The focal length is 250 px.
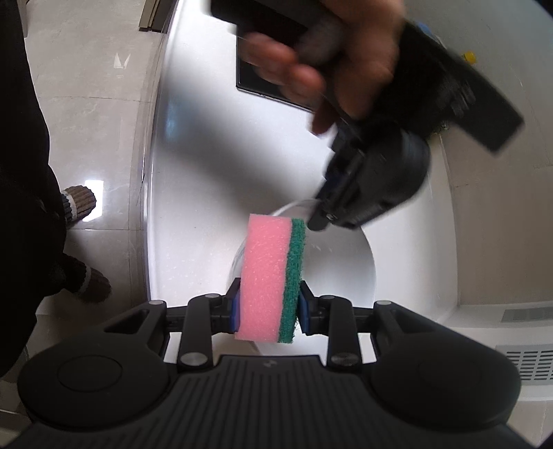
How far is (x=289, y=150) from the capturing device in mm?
309

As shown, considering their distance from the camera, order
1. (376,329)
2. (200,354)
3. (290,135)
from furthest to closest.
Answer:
(290,135) > (376,329) > (200,354)

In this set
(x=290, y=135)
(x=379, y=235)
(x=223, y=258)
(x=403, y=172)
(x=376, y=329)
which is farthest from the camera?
(x=379, y=235)

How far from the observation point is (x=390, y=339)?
6.5 cm

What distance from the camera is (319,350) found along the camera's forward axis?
27.5cm

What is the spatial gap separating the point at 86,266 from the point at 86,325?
23.0 centimetres

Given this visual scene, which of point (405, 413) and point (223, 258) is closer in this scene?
point (405, 413)

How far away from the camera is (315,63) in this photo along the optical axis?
104 mm

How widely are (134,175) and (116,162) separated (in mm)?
100

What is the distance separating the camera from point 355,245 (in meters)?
0.266

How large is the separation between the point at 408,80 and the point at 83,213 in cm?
102.6

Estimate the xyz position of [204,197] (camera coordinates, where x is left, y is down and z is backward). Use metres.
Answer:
(0.062, -0.027, -0.245)

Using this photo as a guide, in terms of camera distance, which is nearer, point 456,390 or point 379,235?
point 456,390

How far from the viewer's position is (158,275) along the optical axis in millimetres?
211

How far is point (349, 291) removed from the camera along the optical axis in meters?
0.261

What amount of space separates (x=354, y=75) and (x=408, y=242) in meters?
0.417

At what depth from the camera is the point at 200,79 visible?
259 mm

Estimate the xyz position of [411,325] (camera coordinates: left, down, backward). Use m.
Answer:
(-0.047, 0.033, -0.071)

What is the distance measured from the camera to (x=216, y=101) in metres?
0.266

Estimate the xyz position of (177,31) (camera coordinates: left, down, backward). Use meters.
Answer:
(0.119, -0.252, -0.251)

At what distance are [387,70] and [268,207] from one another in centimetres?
20.6

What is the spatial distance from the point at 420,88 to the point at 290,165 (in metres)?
0.223

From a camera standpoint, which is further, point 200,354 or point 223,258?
point 223,258
